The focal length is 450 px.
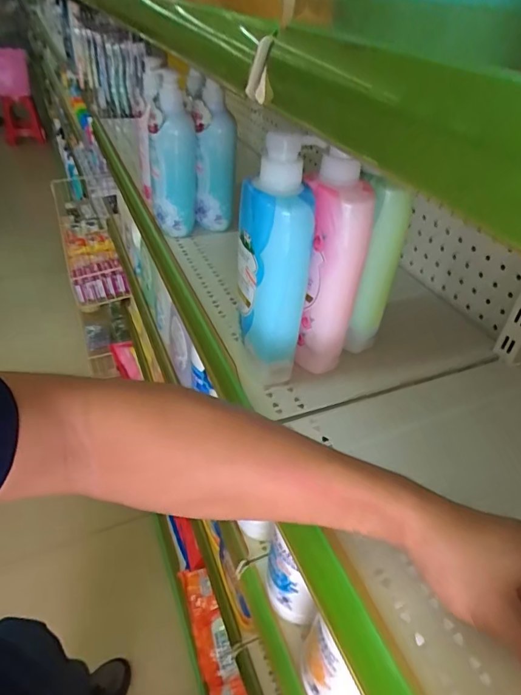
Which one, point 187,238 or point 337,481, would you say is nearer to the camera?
point 337,481

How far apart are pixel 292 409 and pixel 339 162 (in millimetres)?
242

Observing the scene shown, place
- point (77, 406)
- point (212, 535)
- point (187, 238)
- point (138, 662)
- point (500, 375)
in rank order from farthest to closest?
point (138, 662)
point (212, 535)
point (187, 238)
point (500, 375)
point (77, 406)

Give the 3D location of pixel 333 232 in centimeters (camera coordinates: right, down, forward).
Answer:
(6.5, -10.4, 40.8)

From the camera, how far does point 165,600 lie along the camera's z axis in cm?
132.8

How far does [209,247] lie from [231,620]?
0.701 metres

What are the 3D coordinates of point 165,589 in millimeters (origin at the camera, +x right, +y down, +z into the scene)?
(-282, 719, 1348)

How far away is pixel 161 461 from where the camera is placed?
0.305 metres

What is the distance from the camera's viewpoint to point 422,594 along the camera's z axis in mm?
335

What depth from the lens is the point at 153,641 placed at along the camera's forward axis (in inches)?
49.54

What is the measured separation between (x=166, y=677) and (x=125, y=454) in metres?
1.226

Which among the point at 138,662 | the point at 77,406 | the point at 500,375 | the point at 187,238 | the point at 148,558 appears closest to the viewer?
the point at 77,406

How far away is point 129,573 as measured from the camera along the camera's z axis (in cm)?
139.1

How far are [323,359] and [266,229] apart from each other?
17.7 cm

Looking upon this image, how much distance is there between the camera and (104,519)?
153.0 centimetres

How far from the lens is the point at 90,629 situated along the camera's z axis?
1.275 meters

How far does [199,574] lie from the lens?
1.172 meters

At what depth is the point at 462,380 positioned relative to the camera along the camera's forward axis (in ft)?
1.684

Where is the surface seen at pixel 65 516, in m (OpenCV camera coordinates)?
(-0.647, 0.562, 1.508)

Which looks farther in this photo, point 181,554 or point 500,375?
point 181,554

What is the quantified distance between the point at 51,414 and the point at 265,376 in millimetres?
251

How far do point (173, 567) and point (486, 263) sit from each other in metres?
1.208

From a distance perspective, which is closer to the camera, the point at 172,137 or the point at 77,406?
the point at 77,406
